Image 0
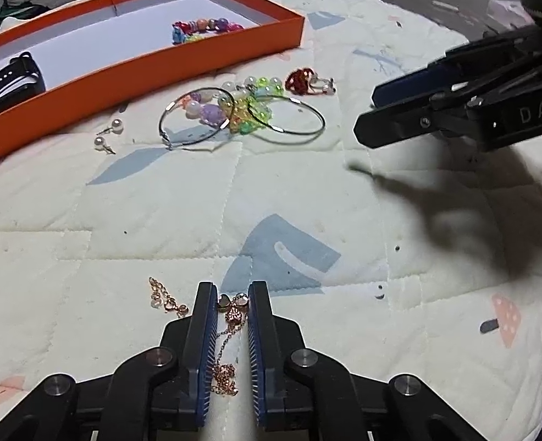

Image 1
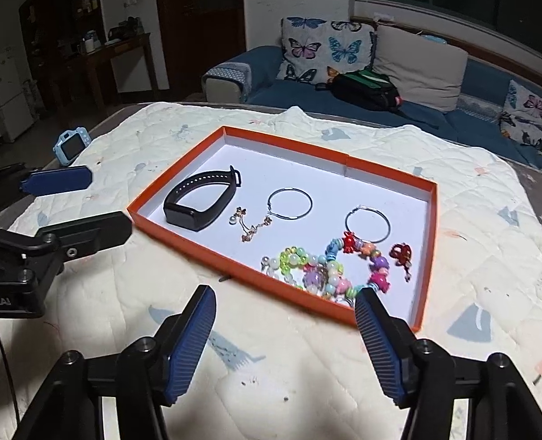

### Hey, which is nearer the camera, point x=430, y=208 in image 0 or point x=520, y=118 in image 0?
point x=520, y=118 in image 0

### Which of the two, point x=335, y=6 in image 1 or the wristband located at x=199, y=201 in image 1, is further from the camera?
point x=335, y=6 in image 1

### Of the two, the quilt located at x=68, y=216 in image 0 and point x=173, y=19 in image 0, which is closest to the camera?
quilt located at x=68, y=216 in image 0

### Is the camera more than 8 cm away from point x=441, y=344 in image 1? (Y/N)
Y

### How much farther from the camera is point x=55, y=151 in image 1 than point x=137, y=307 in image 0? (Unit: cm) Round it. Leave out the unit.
28

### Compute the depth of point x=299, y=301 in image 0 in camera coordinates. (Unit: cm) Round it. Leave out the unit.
13

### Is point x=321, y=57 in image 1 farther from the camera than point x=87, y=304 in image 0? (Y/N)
Y

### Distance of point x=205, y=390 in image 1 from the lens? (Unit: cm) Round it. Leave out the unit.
17

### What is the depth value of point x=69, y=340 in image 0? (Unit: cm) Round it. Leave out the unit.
11

